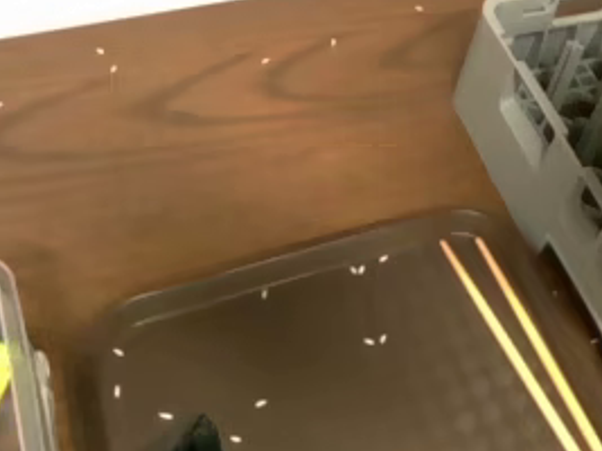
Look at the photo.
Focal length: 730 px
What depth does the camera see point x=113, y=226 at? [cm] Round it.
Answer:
Depth: 52 cm.
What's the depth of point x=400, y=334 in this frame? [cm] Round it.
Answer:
Depth: 47 cm.
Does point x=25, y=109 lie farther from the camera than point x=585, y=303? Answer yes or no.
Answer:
yes
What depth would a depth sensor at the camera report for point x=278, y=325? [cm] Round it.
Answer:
Around 48 cm.
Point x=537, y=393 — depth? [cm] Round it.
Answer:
About 45 cm.
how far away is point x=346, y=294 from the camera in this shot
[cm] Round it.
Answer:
That's 49 cm.
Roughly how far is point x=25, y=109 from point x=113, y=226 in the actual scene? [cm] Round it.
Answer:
Close to 12 cm.
